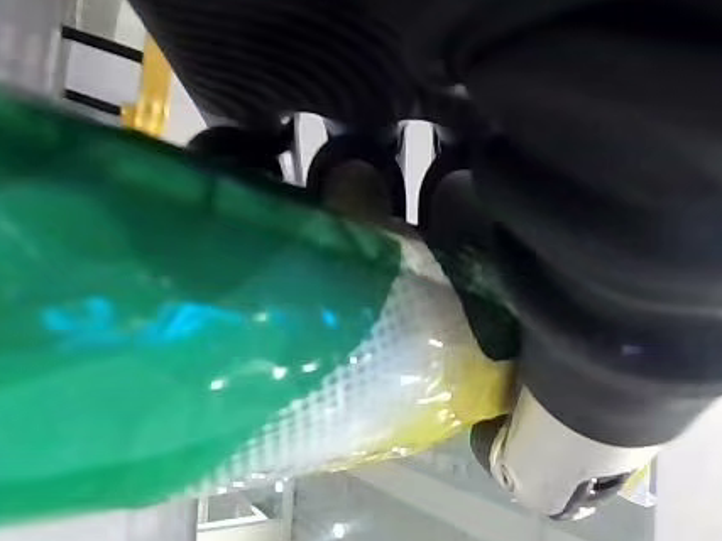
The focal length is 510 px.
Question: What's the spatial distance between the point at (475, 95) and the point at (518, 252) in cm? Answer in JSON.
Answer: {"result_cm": 2.1}

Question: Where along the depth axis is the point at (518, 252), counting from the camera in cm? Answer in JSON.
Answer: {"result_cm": 6.8}

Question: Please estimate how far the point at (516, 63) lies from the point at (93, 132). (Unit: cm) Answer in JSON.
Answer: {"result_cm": 4.2}

